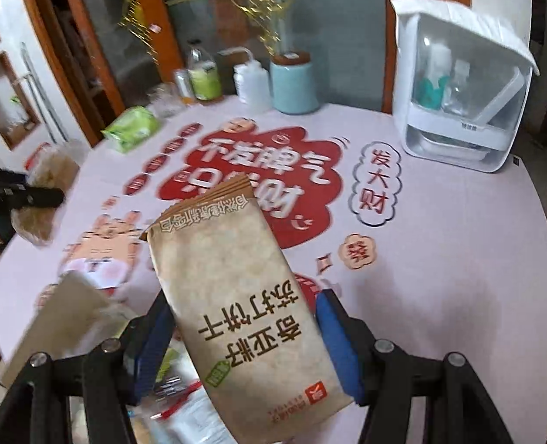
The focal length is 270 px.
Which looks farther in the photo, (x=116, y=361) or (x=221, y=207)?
(x=221, y=207)

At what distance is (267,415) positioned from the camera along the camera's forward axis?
9.0cm

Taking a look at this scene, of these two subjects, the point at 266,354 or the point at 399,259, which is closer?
the point at 266,354

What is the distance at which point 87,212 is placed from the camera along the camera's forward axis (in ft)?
1.475

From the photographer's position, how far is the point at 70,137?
124.5 centimetres

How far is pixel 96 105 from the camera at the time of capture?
1.100 metres

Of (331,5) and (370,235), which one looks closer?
(370,235)

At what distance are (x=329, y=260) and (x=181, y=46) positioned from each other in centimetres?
74.2

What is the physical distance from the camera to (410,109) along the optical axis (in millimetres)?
376

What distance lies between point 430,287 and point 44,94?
1.862m

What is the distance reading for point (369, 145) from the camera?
484mm

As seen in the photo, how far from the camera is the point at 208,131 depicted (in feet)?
1.887

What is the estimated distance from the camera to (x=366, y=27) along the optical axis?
45.4 centimetres

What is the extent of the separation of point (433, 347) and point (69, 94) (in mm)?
1601

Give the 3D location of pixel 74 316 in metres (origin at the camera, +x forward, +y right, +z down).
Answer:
(0.269, -0.265, 0.129)

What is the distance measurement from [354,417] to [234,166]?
0.436 m

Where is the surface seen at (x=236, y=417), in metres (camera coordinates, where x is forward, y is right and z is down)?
(0.088, -0.013, 0.081)

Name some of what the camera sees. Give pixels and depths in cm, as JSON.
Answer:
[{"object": "white box", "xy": [71, 315], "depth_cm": 26.5}, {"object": "tan cracker packet", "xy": [241, 315], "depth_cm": 10.5}]
